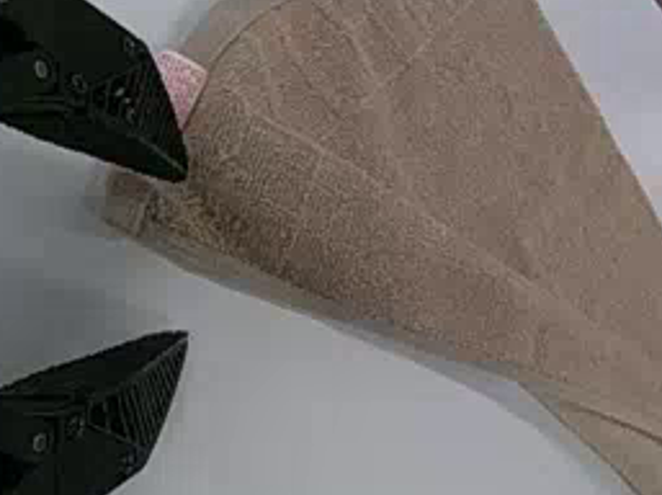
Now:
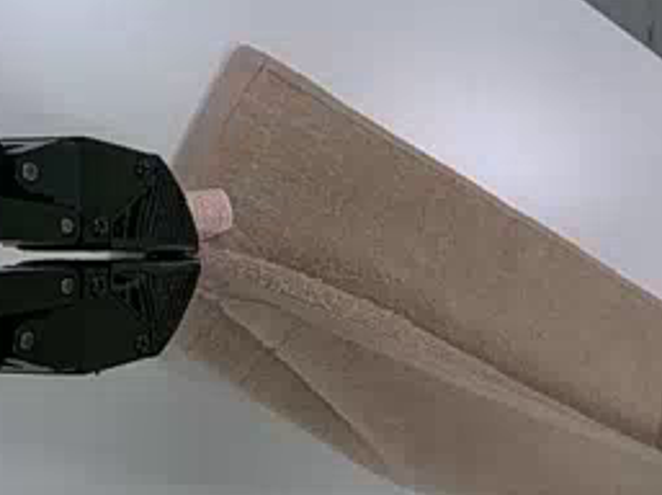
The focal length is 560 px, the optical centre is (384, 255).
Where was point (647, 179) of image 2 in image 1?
out of view
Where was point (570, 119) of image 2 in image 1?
[604, 61]
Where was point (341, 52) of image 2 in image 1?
out of view
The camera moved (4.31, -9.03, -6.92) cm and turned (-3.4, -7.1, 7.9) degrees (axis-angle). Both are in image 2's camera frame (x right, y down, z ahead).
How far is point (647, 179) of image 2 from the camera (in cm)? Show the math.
In image 1: out of view, so can't triangulate
Estimated depth ≈ 51.5 cm
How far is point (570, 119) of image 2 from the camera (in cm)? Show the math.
In image 1: (604, 61)
Lens distortion: small
With the camera's turn undone = (604, 61) rotated by (3.4, 7.1, -7.9) degrees = (661, -26)
Shift in y = -26 - 119 = -145 px
Pixels from centre = -26 - 255 = -281 px
Depth = (focal length · move down - pixels from centre · move ahead) / shift = (560 · (-9.03) - (-281) · (-6.92)) / (-145) = (-5056.8 - 1944.52) / (-145) = -7001.32 / (-145) = 48.3 cm
